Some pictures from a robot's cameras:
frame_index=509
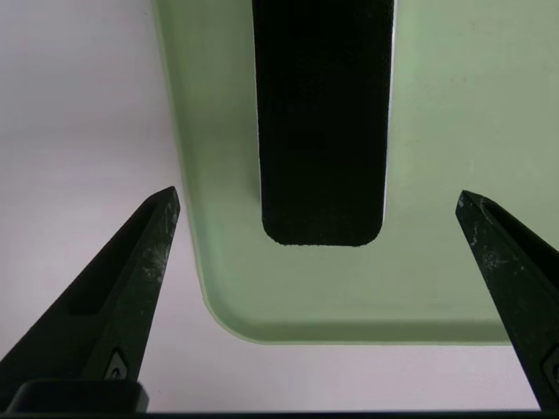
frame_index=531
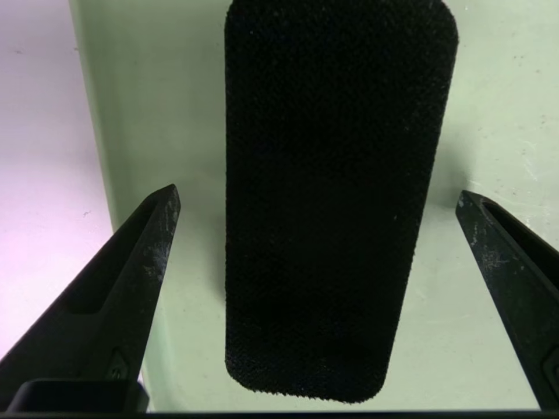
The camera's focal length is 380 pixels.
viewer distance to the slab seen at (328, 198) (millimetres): 104
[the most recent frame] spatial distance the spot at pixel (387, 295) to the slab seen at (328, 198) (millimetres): 36
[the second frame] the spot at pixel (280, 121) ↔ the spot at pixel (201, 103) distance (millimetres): 44
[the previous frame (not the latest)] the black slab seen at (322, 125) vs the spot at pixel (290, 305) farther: spot at pixel (290, 305)
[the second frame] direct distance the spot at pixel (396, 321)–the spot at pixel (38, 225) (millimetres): 146
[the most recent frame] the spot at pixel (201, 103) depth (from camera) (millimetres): 130
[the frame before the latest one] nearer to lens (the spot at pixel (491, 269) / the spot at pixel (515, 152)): spot at pixel (491, 269)
